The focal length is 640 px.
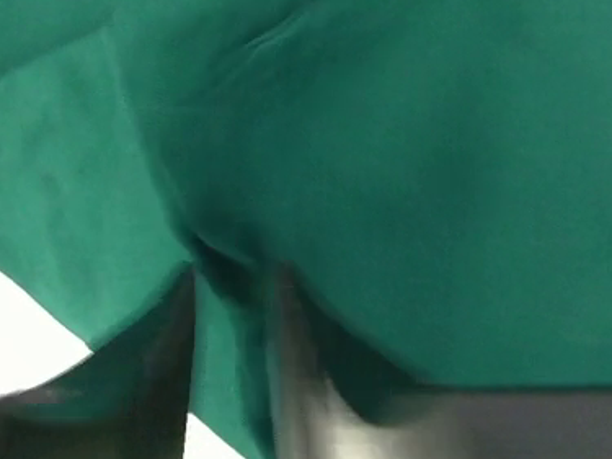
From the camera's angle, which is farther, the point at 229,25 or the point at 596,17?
the point at 229,25

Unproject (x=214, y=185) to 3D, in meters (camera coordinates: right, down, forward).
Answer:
(-0.027, -0.013, 0.183)

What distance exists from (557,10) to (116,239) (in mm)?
142

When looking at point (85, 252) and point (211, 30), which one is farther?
point (85, 252)

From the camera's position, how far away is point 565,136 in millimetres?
152

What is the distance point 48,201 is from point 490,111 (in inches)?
5.91

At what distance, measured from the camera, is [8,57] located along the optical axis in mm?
225

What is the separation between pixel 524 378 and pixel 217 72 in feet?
0.379

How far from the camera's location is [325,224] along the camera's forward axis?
0.587 feet

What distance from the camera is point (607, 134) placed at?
0.149 meters

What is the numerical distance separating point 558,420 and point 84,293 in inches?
8.03

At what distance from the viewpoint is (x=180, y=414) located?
0.249 feet

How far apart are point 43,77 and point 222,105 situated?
0.250 feet

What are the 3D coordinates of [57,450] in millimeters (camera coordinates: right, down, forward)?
(-16, 14, 39)

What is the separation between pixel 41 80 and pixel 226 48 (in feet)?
0.253

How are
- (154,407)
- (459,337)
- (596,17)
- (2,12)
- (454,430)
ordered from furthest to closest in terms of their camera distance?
(2,12)
(459,337)
(596,17)
(154,407)
(454,430)

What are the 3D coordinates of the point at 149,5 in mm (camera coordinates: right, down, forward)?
(-47, -67, 181)

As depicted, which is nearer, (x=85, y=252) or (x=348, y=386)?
(x=348, y=386)

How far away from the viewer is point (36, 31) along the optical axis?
8.71 inches

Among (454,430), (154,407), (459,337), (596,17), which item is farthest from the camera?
(459,337)

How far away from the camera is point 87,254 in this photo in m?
0.212

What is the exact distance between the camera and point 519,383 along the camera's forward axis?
0.167 metres

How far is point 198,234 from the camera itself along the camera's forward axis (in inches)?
7.37
